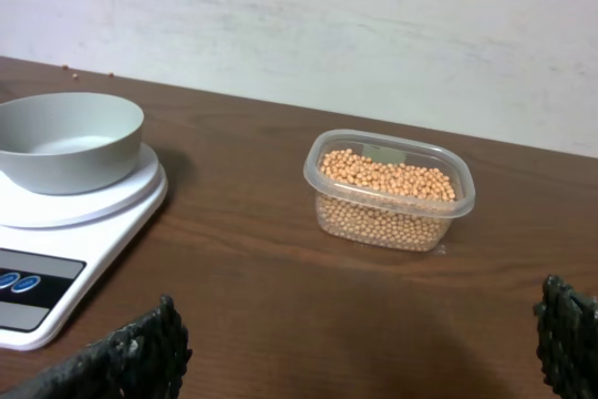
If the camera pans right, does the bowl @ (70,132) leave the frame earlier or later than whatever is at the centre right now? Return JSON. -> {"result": "earlier"}
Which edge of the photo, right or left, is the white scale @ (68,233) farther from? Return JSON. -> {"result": "right"}
